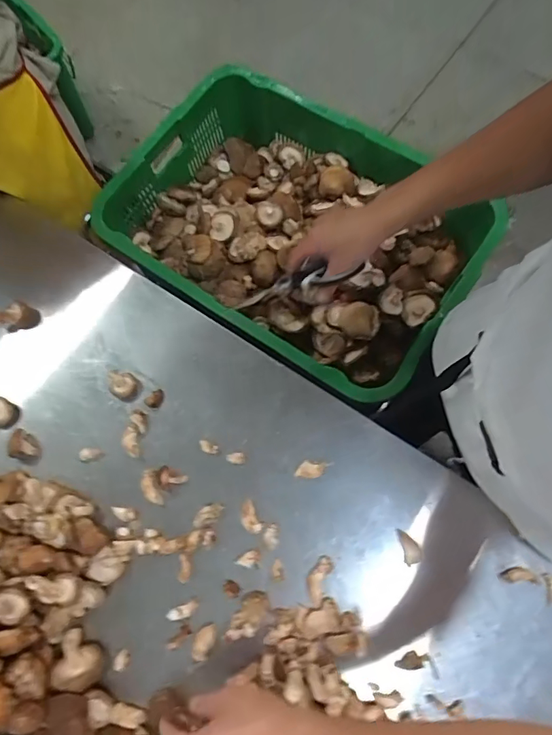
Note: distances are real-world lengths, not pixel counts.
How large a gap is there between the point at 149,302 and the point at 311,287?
10.27 inches

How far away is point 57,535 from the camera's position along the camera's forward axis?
0.560m

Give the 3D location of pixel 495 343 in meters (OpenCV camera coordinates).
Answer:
(0.204, -0.022, 0.431)

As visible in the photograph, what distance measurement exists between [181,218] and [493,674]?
0.915m

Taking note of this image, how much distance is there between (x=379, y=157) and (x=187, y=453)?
676 millimetres

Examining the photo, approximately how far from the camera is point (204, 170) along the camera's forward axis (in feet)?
3.283

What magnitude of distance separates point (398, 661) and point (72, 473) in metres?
0.485

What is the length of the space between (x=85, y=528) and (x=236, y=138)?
0.834 m

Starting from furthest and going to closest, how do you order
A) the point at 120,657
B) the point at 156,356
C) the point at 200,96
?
1. the point at 200,96
2. the point at 156,356
3. the point at 120,657

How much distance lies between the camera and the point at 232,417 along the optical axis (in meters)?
0.660

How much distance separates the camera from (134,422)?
0.655 metres

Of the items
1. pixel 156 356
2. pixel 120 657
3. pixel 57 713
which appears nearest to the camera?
pixel 57 713

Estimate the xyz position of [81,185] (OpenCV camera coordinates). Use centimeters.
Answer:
(-35.1, -33.0, 83.7)

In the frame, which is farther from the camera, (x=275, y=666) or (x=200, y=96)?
(x=200, y=96)

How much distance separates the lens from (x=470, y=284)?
0.778 metres

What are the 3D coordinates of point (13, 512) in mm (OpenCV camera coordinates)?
(-337, 186, 593)

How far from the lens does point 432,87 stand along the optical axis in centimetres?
168.2

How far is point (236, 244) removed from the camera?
844 millimetres

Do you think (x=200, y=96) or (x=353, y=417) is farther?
(x=200, y=96)

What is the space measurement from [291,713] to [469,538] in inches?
14.10

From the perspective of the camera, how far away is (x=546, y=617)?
1.833 ft

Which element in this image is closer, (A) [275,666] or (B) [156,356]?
(A) [275,666]

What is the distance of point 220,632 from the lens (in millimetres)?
567
